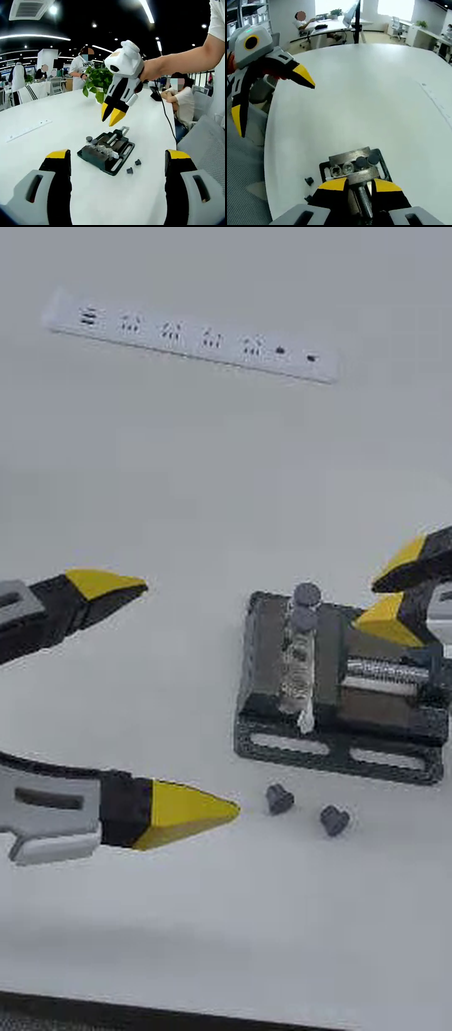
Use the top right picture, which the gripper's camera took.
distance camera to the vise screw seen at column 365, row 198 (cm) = 15
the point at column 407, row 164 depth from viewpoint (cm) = 21
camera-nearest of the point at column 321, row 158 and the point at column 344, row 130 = point at column 321, row 158
